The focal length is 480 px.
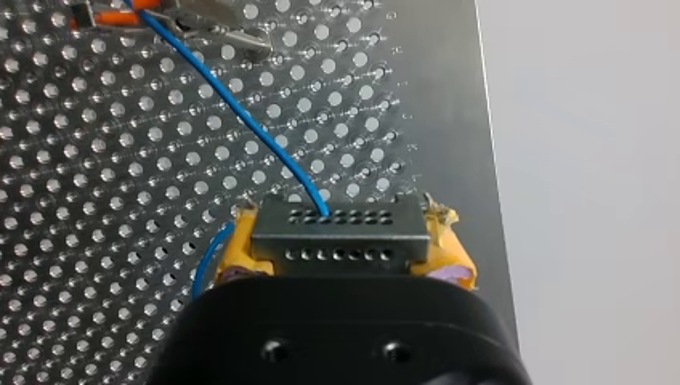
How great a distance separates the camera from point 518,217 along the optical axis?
0.326 m

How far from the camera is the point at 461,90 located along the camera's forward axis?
11.77 inches

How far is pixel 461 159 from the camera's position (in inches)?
12.19

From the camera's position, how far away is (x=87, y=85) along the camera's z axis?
0.313 m

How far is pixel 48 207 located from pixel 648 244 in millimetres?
413

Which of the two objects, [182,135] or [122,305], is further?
[122,305]

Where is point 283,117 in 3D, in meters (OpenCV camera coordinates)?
(-0.036, -0.052, 0.310)

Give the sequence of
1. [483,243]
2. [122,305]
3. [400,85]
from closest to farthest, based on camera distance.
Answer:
[400,85] → [483,243] → [122,305]

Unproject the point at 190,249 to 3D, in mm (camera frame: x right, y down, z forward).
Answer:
(-104, 35, 337)

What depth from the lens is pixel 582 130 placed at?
311 mm

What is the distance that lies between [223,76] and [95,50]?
0.274 ft

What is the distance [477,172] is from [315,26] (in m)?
0.138

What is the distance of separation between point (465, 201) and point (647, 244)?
0.424 feet

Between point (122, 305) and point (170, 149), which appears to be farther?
point (122, 305)

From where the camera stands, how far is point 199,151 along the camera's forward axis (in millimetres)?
319

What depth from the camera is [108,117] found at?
1.042 feet

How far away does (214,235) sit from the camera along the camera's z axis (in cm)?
33.4

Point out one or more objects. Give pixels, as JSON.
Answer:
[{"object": "clip", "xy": [206, 21]}, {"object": "connector", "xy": [335, 231]}, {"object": "cable", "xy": [246, 117]}]
